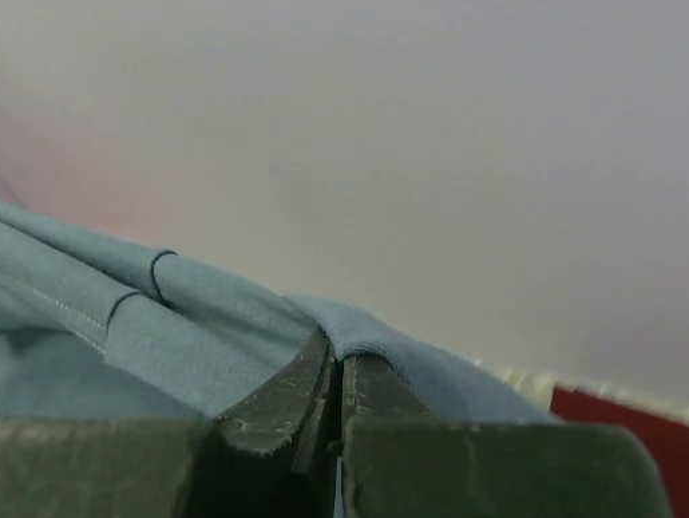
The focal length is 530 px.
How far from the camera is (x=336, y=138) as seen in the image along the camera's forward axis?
1.874ft

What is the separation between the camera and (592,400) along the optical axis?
0.614 meters

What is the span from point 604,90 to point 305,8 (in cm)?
27.3

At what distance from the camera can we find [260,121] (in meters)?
0.596

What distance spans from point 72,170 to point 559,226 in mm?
707

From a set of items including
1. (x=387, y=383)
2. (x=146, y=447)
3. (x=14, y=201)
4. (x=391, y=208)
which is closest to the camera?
(x=146, y=447)

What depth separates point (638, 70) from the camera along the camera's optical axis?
15.89 inches

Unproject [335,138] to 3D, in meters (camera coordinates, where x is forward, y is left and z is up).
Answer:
(0.571, 0.010, 0.130)

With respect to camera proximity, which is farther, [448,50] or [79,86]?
[79,86]

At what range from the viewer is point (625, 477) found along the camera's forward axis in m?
0.031

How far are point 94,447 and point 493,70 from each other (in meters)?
0.476

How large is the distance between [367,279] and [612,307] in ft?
0.991

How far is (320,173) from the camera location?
0.615 meters

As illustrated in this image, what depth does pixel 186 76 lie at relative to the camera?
0.597 meters

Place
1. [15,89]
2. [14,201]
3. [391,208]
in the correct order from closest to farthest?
[391,208], [15,89], [14,201]

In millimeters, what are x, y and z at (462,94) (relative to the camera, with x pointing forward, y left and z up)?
(478, -108, 150)

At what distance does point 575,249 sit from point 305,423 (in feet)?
1.735

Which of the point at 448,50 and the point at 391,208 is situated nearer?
the point at 448,50

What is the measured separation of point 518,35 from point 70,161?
2.213ft

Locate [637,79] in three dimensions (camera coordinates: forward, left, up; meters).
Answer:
(0.409, -0.234, 0.143)

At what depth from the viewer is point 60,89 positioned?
2.294 ft

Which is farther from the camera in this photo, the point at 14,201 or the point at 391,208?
the point at 14,201

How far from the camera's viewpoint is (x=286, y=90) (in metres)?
0.554
